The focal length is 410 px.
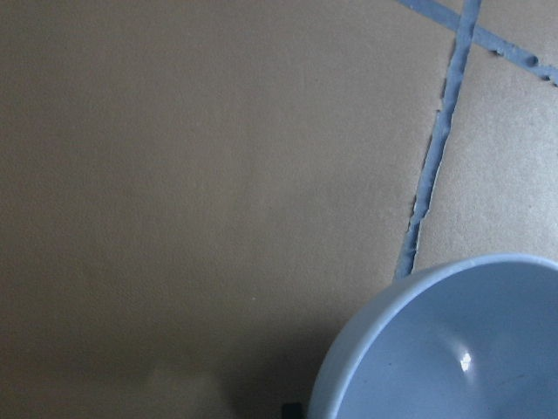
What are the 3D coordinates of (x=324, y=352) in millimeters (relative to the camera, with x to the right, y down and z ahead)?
(21, 64, 184)

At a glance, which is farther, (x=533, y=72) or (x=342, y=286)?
(x=533, y=72)

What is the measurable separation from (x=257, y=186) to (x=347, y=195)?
0.141 ft

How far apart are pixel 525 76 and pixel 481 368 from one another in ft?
0.51

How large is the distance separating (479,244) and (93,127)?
0.19 meters

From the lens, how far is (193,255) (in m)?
0.17

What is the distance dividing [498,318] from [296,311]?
3.57 inches

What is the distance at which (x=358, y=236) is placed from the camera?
0.19 m

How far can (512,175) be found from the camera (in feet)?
0.71

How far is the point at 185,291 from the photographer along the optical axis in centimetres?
16.7

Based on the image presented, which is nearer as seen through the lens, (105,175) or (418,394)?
(105,175)

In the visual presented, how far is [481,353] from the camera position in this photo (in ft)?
0.63

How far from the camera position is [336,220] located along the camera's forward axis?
18.7 centimetres

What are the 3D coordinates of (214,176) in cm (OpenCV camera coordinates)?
(-2.8, -1.5, 17.1)

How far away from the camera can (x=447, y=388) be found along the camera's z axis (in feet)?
0.63

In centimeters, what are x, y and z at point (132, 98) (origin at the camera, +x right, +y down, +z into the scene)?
(-5.9, -4.5, 16.2)

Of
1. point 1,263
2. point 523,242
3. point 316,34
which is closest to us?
point 1,263

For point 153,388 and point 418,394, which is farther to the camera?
point 418,394

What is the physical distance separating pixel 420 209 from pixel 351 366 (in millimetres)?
98

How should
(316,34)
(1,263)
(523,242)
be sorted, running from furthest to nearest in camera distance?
(523,242) > (316,34) > (1,263)

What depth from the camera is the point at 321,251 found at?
0.18 metres

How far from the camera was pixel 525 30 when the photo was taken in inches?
8.74

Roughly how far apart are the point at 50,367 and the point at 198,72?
0.423ft
